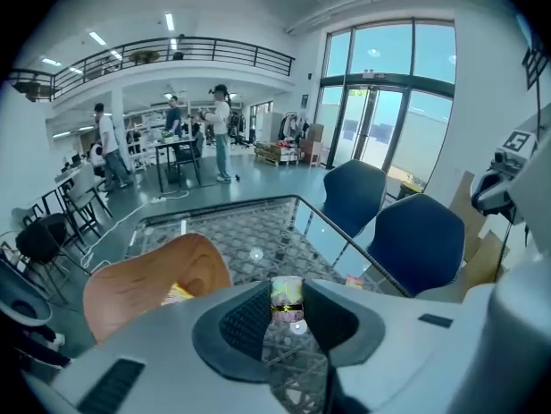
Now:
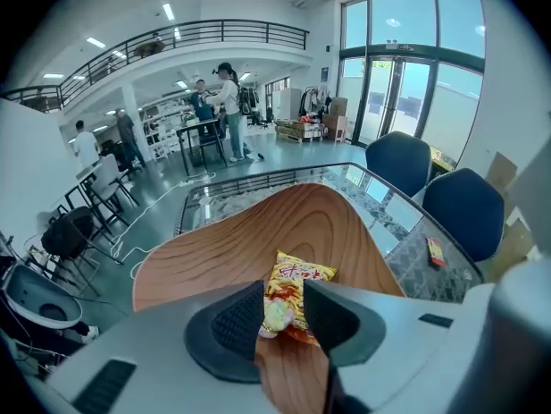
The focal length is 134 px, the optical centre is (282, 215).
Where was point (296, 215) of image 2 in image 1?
[190, 257]
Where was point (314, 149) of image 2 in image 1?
[290, 172]
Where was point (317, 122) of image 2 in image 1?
[294, 147]
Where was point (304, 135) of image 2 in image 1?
[281, 158]
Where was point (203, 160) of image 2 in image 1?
[178, 177]
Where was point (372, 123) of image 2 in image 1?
[346, 149]
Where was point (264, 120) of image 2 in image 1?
[247, 140]
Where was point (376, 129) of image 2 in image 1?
[349, 154]
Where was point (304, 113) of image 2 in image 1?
[283, 137]
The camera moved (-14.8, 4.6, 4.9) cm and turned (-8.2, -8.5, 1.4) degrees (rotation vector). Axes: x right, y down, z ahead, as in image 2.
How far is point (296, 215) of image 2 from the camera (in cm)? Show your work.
Same point in image 1: (190, 257)
Lens distortion: too large to triangulate
Estimated depth ~ 18.5 cm
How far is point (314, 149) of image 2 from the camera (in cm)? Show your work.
Same point in image 1: (290, 172)
Lens distortion: small
Without the rotation = (290, 172) rotated by (8.2, 8.5, -1.4) degrees = (310, 148)
Disparity in x = 310 - 314 = -4 px, too small to triangulate
Estimated depth ~ 275.1 cm
